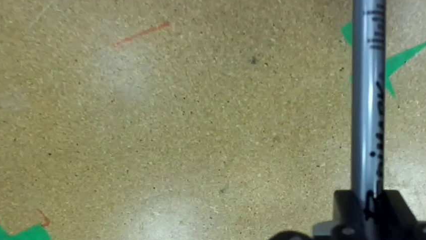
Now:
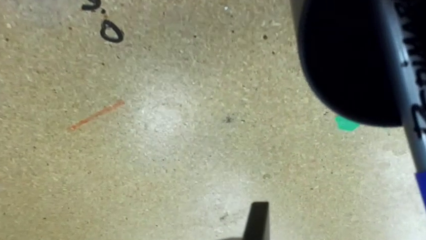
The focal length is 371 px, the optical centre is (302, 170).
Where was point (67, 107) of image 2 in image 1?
[120, 21]
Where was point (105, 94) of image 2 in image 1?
[156, 13]
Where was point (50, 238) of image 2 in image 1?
[43, 184]
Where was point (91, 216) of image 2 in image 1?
[95, 161]
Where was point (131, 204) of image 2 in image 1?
[137, 152]
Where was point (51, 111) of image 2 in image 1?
[105, 22]
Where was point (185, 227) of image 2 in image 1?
[181, 197]
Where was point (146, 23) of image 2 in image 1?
out of view
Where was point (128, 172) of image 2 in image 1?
[148, 107]
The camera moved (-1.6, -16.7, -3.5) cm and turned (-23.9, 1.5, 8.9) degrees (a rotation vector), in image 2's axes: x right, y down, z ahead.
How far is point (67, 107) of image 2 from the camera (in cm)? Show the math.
In image 1: (120, 21)
Lens distortion: small
Corrected for the turn = (120, 21) rotated by (23.9, -1.5, -8.9) degrees = (7, -168)
Parallax in y = -168 − 107 = -275 px
Pixels from centre = -168 − 170 = -338 px
Depth = (focal length × move down − pixels from centre × move ahead) / parallax = (371 × (-16.7) − (-338) × (-3.5)) / (-275) = (-6195.7 − 1183) / (-275) = -7378.7 / (-275) = 26.8 cm
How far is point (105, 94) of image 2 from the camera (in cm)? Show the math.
In image 1: (156, 13)
Lens distortion: small
Corrected for the turn = (156, 13) rotated by (23.9, -1.5, -8.9) degrees = (49, -190)
Parallax in y = -190 − 94 = -284 px
Pixels from centre = -190 − 170 = -360 px
Depth = (focal length × move down − pixels from centre × move ahead) / parallax = (371 × (-16.7) − (-360) × (-3.5)) / (-284) = (-6195.7 − 1260) / (-284) = -7455.7 / (-284) = 26.3 cm
